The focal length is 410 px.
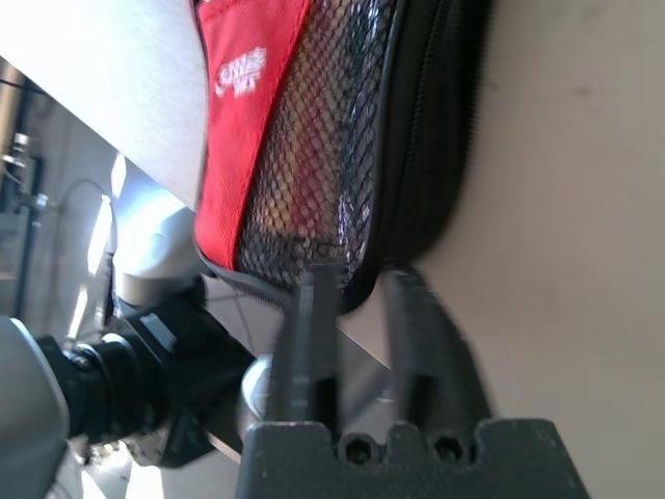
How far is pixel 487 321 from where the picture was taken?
13.0cm

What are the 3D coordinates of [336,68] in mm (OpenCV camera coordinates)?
(3, -59, 133)

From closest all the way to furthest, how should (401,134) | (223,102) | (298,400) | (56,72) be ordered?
(298,400) < (401,134) < (223,102) < (56,72)

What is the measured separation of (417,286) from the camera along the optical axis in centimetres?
10.6

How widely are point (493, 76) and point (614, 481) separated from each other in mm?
123

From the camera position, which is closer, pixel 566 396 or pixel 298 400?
pixel 298 400

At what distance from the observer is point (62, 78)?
1.139 ft

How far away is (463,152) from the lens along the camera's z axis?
13.6cm

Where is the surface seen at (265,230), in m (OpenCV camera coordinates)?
(-0.021, -0.007, 0.142)

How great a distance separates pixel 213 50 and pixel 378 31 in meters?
0.091

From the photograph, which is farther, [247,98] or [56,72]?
[56,72]

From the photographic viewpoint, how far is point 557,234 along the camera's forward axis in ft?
0.393

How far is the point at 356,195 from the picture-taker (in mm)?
119

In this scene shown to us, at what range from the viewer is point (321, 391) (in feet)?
0.253

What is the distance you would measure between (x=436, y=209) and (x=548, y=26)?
6.6 cm

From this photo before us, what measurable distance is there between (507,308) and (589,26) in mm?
86

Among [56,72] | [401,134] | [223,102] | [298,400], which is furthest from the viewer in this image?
[56,72]

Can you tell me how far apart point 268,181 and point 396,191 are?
0.162ft

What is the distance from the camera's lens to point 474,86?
0.436 feet

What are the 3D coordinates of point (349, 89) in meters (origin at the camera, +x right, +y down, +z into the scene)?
(0.007, -0.050, 0.127)

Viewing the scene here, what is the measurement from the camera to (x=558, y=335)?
118 mm
